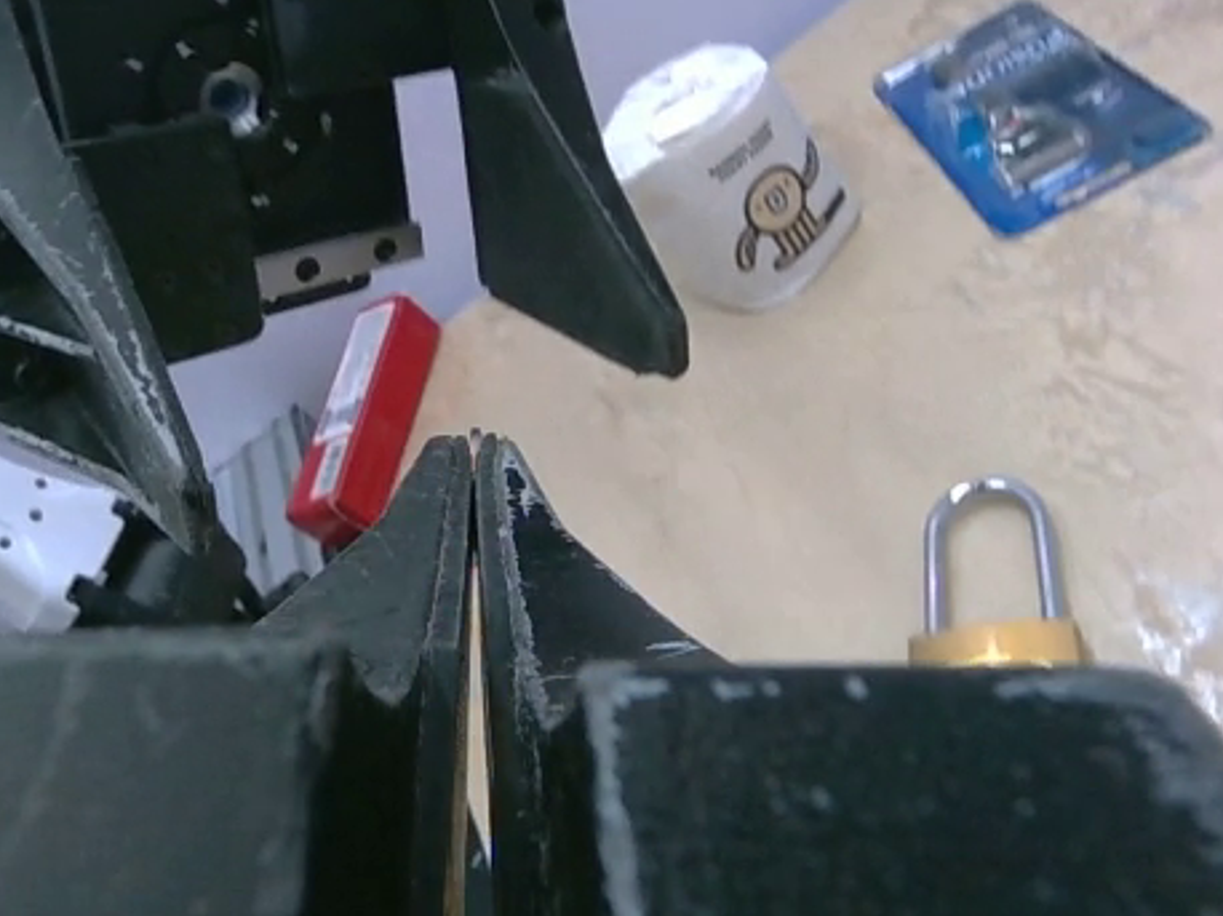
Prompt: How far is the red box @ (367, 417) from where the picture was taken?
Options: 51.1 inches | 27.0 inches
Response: 27.0 inches

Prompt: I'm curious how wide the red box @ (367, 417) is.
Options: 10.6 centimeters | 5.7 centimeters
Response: 5.7 centimeters

